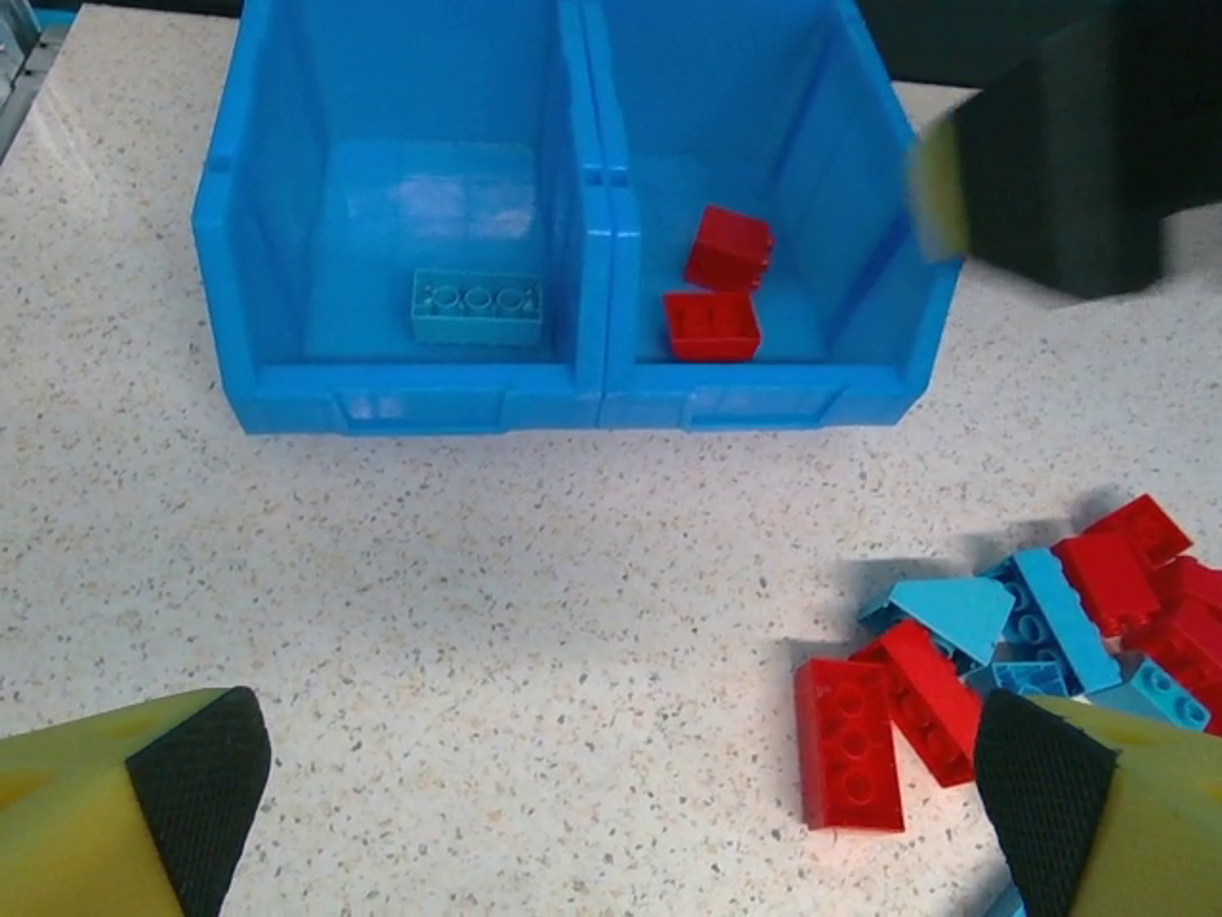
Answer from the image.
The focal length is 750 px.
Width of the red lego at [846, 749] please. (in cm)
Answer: Around 3.7 cm
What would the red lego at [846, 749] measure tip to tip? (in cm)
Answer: Around 6.2 cm
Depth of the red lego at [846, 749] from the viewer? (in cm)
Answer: Around 28.9 cm
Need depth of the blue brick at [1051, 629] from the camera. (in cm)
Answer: Around 31.9 cm
